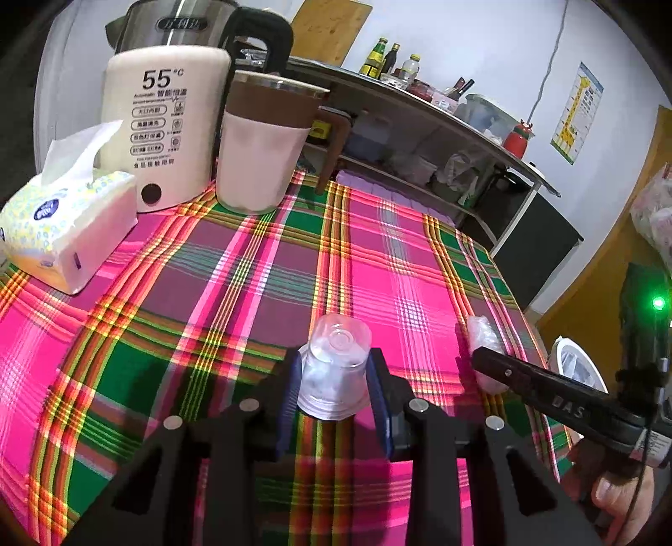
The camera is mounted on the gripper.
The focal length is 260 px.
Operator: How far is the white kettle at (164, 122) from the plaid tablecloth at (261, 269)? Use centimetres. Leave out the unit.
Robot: 15.6
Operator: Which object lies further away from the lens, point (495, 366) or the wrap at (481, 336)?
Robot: wrap at (481, 336)
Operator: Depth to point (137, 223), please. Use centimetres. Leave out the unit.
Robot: 17.6
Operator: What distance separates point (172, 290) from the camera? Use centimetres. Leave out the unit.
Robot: 14.8
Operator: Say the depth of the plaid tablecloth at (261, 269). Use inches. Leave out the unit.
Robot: 7.5
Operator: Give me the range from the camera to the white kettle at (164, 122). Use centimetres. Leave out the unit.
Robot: 14.7
